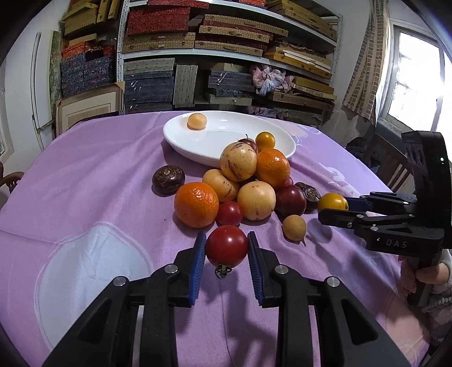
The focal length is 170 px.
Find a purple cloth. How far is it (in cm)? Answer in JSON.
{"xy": [99, 183], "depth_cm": 20.9}
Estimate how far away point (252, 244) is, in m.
0.10
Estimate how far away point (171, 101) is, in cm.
118.3
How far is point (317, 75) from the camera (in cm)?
120.4
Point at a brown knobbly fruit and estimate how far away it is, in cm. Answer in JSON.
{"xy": [169, 179], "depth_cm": 20.7}
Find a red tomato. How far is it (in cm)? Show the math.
Position in the image: (226, 247)
Edge pixels: (224, 265), (230, 225)
Span in the image = √((230 - 224)² + (265 - 225)²) = 40 px
Physical span ≈ 2.7 cm
Distance from the camera = focal length × physical span / span in the image = 170 × 2.7 / 40 = 11.5 cm
